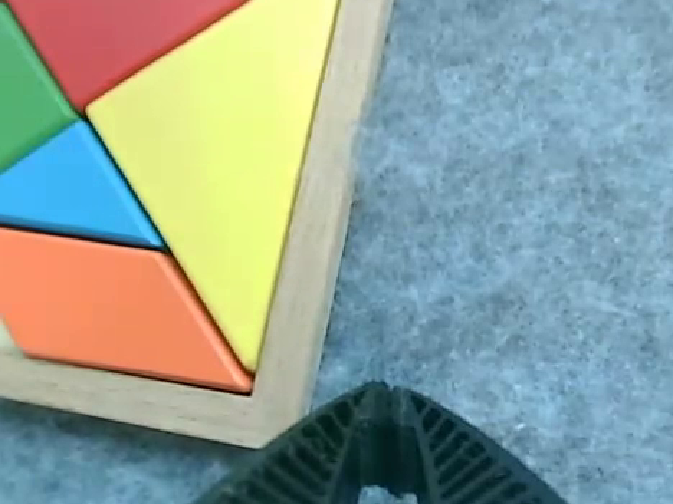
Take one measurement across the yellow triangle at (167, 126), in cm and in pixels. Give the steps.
Physical size: about 4.7 cm
Opposite edges: (88, 109), (303, 157)
Size in pixels = sqrt((303 - 88)^2 + (157 - 109)^2) = 220 px
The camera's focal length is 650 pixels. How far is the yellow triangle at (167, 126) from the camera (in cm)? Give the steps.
Depth = focal length * physical size / size in pixels = 650 * 4.7 / 220 = 13.9 cm
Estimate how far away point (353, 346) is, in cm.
13.7
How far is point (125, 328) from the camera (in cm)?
13.0
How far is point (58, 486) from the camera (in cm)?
13.7
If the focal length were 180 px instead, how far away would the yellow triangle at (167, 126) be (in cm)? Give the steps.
Depth = focal length * physical size / size in pixels = 180 * 4.7 / 220 = 3.8 cm
